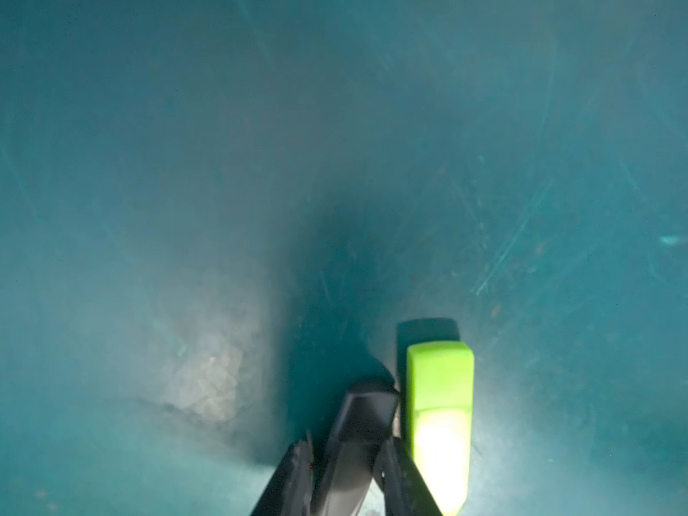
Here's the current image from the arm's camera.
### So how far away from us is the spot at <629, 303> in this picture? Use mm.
87 millimetres from the camera.

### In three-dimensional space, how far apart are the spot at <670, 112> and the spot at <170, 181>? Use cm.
I'd say 13.4 centimetres.

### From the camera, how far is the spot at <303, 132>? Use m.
Somewhere near 0.075 metres.

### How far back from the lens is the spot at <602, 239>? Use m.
Estimated at 0.083 metres.

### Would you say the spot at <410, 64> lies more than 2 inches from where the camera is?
Yes.

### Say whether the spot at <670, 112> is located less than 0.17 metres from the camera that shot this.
Yes.

